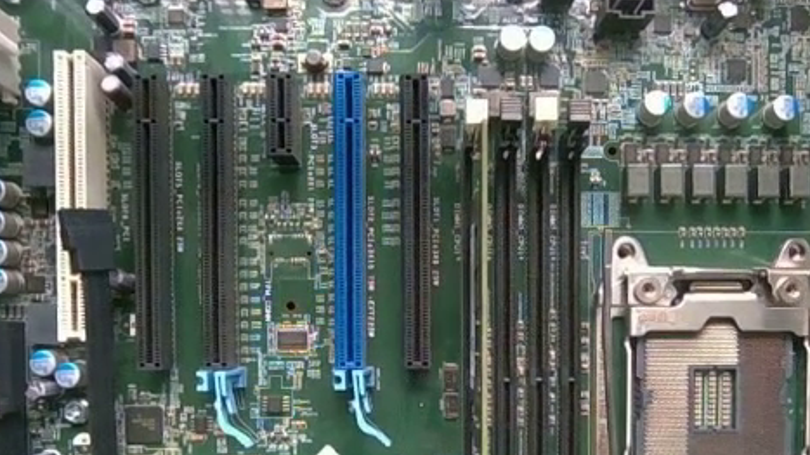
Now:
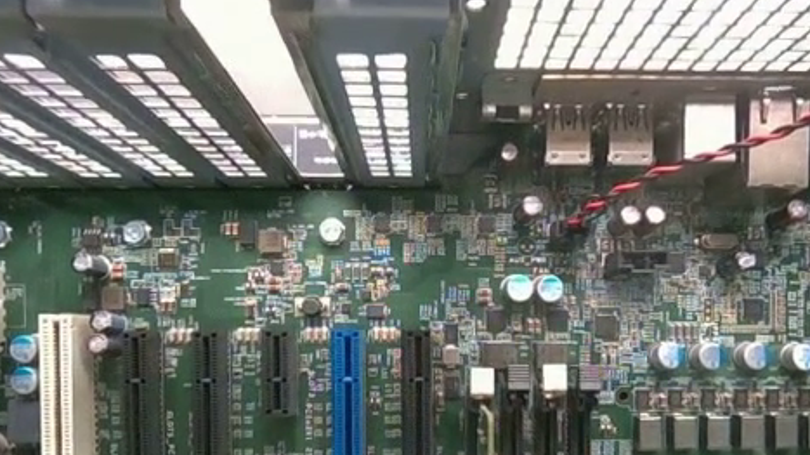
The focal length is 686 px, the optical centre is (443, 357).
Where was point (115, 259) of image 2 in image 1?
[126, 16]
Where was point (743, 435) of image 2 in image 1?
[727, 184]
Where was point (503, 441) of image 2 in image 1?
[497, 192]
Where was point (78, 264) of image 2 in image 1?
[92, 7]
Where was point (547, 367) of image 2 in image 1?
[539, 100]
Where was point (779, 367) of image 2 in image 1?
[762, 125]
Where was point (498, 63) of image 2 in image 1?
out of view
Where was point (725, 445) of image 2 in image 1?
[710, 193]
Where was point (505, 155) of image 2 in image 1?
out of view
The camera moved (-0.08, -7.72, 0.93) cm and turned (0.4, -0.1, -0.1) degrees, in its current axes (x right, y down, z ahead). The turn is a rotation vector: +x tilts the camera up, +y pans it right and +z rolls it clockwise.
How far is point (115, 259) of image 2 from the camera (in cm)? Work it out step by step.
Match in image 1: (126, 16)
Lens distortion: small
With the camera's turn undone = (126, 16) rotated by (-0.4, 0.1, 0.1) degrees = (129, 22)
Shift in y = 22 - 259 = -237 px
Pixels from centre = 22 - 357 = -335 px
Depth = (focal length × move down - pixels from centre × move ahead) / shift = (686 × (-7.72) - (-335) × 0.93) / (-237) = (-5295.92 - (-311.55)) / (-237) = -4984.37 / (-237) = 21.0 cm
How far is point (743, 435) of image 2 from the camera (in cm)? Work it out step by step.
Match in image 1: (727, 184)
Lens distortion: small
With the camera's turn undone = (727, 184) rotated by (-0.4, 0.1, 0.1) degrees = (728, 189)
Shift in y = 189 - 435 = -246 px
Pixels from centre = 189 - 357 = -168 px
Depth = (focal length × move down - pixels from centre × move ahead) / shift = (686 × (-7.72) - (-168) × 0.93) / (-246) = (-5295.92 - (-156.24)) / (-246) = -5139.68 / (-246) = 20.9 cm
